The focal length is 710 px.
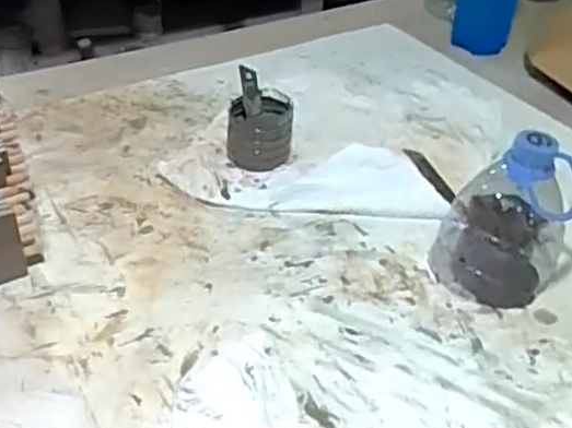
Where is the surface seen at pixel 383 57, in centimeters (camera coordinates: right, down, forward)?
(11.9, -19.3, 88.9)

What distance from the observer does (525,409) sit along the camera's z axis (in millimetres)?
499

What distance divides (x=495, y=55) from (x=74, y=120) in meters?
0.54

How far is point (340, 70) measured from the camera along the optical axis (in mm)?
888

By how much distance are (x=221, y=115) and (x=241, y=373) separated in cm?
34.9

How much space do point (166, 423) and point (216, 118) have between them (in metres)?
0.39

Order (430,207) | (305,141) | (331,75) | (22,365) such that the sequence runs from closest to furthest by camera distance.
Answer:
(22,365) < (430,207) < (305,141) < (331,75)

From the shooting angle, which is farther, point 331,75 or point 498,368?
point 331,75

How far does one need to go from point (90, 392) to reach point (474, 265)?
1.009ft

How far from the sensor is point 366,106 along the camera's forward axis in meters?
0.83

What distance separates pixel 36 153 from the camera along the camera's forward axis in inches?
29.32

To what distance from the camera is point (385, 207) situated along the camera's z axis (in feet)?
2.17

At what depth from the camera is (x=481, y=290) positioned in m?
0.58

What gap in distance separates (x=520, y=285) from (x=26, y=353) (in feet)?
1.26

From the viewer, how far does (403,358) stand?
1.745 feet

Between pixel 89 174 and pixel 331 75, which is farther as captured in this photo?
pixel 331 75

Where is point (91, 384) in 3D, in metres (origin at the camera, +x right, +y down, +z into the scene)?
(-0.138, 0.121, 0.497)

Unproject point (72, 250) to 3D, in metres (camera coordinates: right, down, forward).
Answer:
(-0.188, 0.032, 0.620)

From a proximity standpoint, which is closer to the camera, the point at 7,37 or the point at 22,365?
the point at 22,365

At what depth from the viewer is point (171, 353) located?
52.6 centimetres

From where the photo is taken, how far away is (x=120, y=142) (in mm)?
766

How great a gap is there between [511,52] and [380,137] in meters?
0.28

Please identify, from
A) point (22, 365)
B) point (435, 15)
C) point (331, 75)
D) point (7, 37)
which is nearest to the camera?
point (22, 365)
